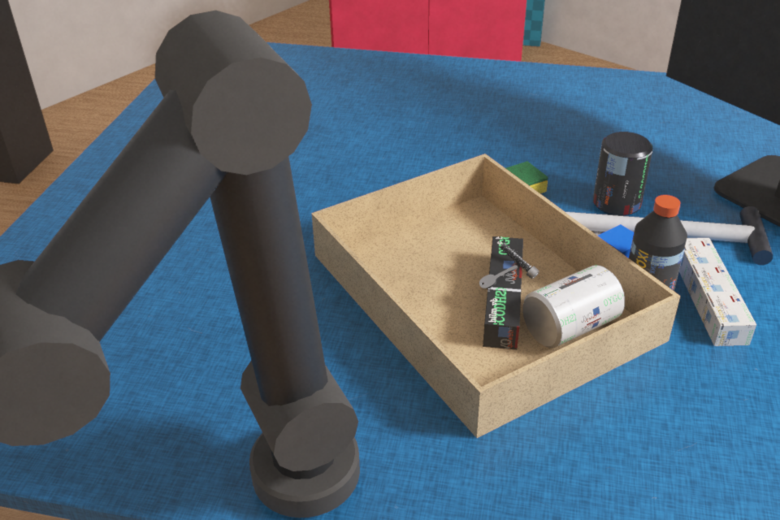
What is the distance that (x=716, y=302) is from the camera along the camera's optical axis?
107.0cm

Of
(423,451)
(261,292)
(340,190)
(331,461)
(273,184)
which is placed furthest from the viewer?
(340,190)

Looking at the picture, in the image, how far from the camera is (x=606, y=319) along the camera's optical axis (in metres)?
1.051

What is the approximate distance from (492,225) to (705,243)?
0.993ft

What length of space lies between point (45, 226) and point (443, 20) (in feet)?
5.500

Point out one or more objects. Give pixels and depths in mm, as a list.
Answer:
- box (715, 295): 1081 mm
- bolt (520, 262): 1116 mm

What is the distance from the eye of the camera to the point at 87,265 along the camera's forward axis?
561 millimetres

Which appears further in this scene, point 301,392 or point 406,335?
point 406,335

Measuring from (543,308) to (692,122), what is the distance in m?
0.683

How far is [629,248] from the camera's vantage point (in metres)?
1.143

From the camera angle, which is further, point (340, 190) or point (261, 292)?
point (340, 190)

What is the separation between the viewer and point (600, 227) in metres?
1.240

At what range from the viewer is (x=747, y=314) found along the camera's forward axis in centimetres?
105.0

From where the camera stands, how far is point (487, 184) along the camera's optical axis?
4.279ft

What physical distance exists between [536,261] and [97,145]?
80.7 centimetres

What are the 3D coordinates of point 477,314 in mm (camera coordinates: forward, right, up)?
(1109, 116, -72)

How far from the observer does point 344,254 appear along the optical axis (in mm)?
1114

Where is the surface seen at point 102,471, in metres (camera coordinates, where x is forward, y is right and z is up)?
(0.918, -0.315, -0.232)
